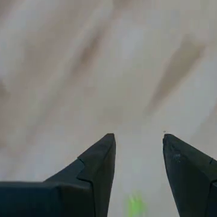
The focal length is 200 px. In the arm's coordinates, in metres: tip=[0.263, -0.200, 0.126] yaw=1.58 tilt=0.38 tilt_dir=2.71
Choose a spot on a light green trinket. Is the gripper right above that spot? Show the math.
Light green trinket: pixel (135, 204)
Going straight down, the gripper lands at: (114, 124)
Offset right in the image ≈ 0.027 m
Offset up in the image ≈ -0.104 m
Image right, in the arm's axes = (cos(yaw), sin(yaw)) = (cos(1.58), sin(1.58)) = (-0.009, 1.000)
Image up, in the arm's axes = (-sin(yaw), cos(yaw)) = (-1.000, -0.009)
Move = offset right * image right + offset up * image up = 0.027 * (-0.009, 1.000) + (-0.104) * (-1.000, -0.009) = (0.104, 0.028) m
New position = tip + move = (0.263, -0.200) + (0.104, 0.028) = (0.367, -0.172) m
Distance to move = sqrt(0.104^2 + 0.028^2) = 0.108 m
Lined up (within 0.02 m)? 0.108 >= 0.02, so no
